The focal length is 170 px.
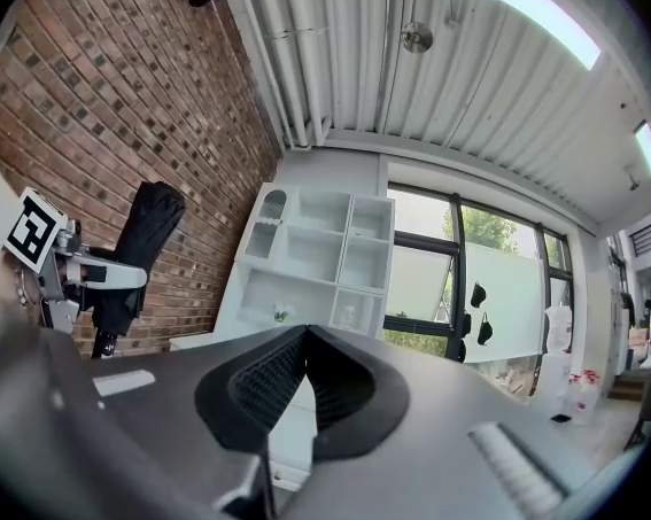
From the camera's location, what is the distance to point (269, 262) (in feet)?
3.415

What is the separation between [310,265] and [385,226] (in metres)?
0.607

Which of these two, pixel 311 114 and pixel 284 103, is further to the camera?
pixel 284 103

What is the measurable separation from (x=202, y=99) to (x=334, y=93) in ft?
3.818

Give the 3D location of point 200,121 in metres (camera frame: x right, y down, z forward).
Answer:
(-0.630, -0.702, 0.586)

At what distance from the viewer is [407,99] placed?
1091 millimetres

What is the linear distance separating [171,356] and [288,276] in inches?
39.61

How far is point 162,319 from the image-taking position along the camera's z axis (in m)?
0.671

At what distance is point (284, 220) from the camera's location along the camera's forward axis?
43.14 inches

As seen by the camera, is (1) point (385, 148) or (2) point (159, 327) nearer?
(2) point (159, 327)

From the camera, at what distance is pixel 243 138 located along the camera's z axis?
96.3 centimetres

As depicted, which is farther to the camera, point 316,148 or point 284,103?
point 316,148

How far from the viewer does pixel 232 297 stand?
110.0cm

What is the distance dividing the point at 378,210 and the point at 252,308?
1.208m

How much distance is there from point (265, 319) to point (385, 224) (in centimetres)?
111.9

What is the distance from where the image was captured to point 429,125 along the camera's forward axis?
1264 mm

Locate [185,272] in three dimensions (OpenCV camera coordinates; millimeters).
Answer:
(-772, 87, 793)

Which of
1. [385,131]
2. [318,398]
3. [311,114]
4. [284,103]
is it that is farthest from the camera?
[385,131]

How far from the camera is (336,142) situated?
153.8 cm

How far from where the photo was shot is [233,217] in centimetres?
112.2

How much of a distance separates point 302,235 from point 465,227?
1.797m

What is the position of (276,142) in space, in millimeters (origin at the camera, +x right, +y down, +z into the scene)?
(-463, -1130, 1412)

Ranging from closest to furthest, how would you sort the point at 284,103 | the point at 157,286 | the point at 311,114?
the point at 157,286
the point at 311,114
the point at 284,103
